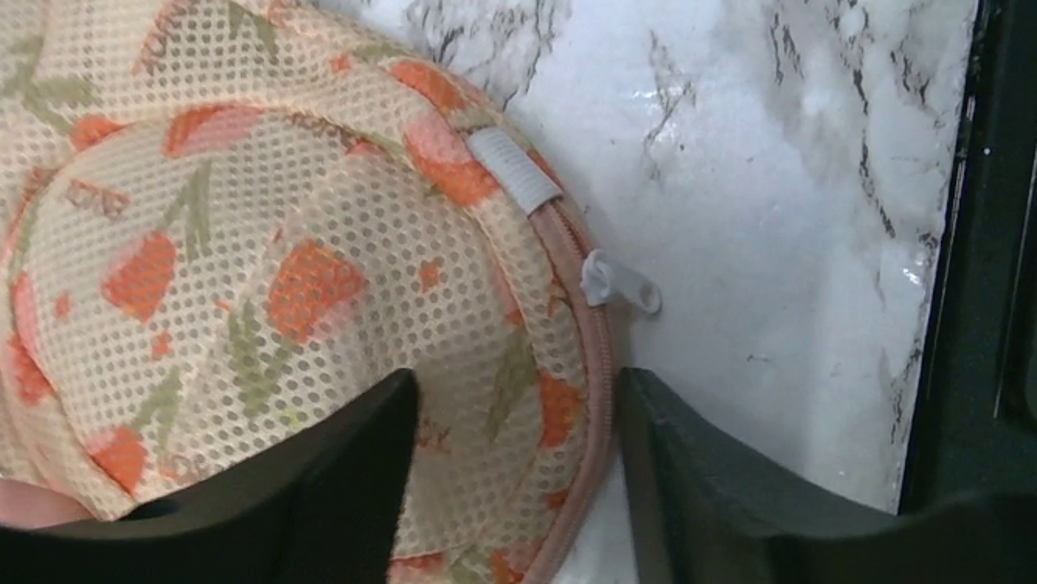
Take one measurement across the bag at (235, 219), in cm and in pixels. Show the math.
Physical size ≈ 13.1 cm
Edge pixels: (85, 507), (340, 18)
Size in pixels = √((340 - 85)² + (507 - 18)²) = 551 px
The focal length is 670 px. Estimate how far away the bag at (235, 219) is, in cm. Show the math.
Depth = focal length · physical size / size in pixels = 670 · 13.1 / 551 = 15.9 cm
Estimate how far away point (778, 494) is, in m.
0.078
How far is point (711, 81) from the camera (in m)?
0.151
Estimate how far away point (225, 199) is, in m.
0.152
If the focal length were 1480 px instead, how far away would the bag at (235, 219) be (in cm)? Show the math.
Depth = focal length · physical size / size in pixels = 1480 · 13.1 / 551 = 35.2 cm
